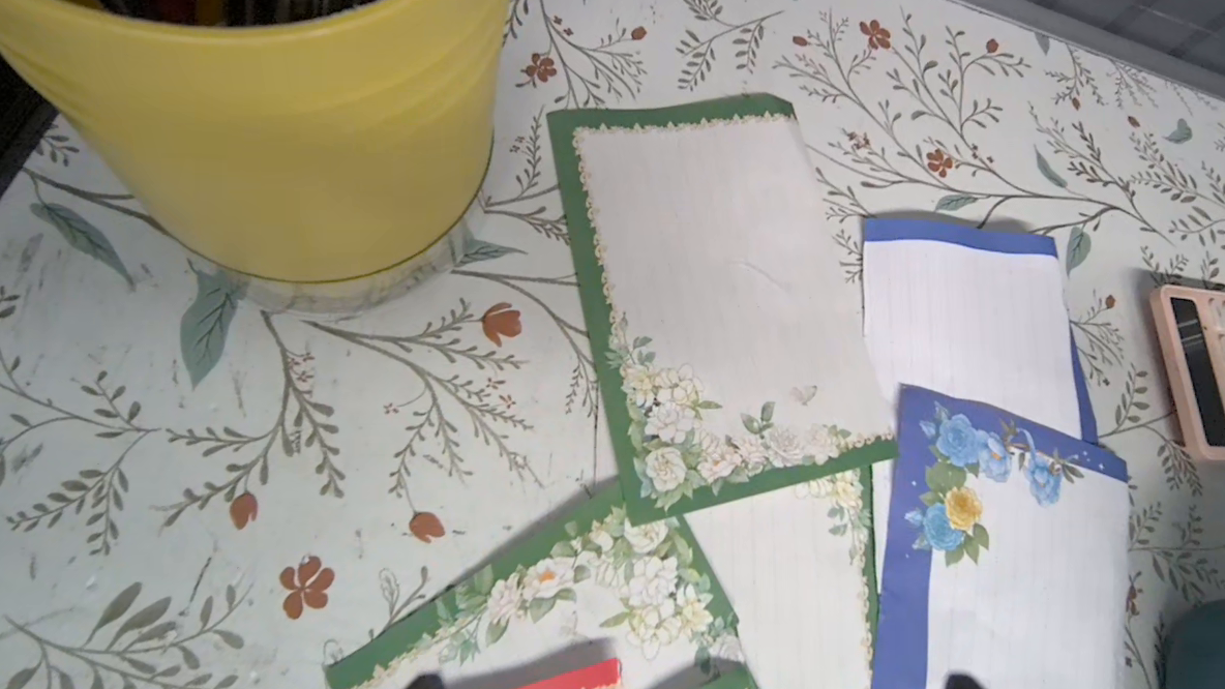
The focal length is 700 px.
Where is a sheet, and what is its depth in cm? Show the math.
Pixel: (742, 403)
Edge pixels: (675, 107), (766, 491)
Apparent span = sqrt((766 - 675)**2 + (491 - 107)**2) = 395 px
Actual span ~ 16.6 cm
Depth = focal length * actual span / apparent span = 700 * 16.6 / 395 = 29.4 cm
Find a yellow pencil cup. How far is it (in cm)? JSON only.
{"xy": [301, 141], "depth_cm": 14.2}
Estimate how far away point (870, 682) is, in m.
0.272
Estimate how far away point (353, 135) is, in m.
0.148
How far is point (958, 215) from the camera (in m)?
0.361
